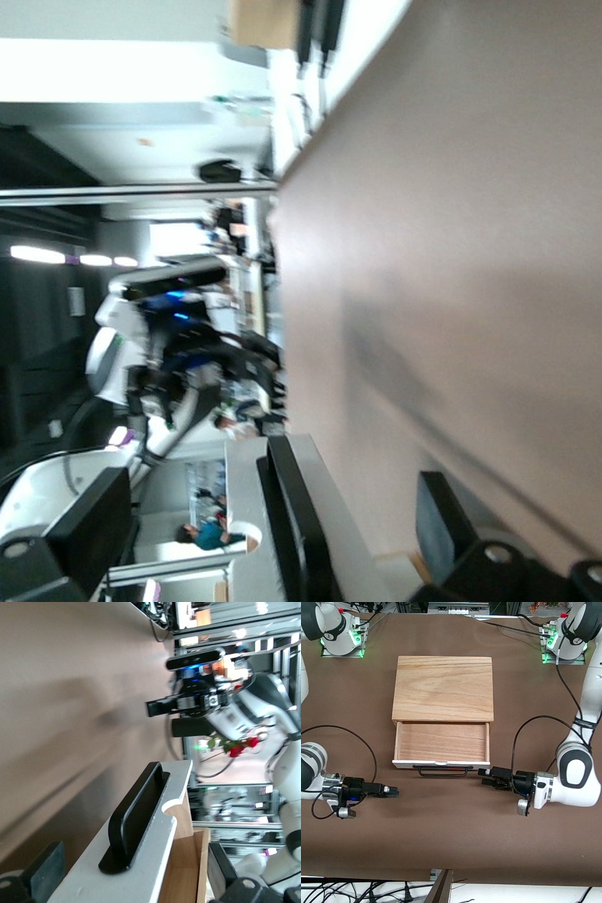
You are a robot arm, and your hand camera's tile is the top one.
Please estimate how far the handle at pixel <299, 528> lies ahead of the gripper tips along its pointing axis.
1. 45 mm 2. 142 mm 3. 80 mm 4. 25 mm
4.
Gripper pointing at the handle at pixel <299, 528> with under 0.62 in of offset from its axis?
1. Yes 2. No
2.
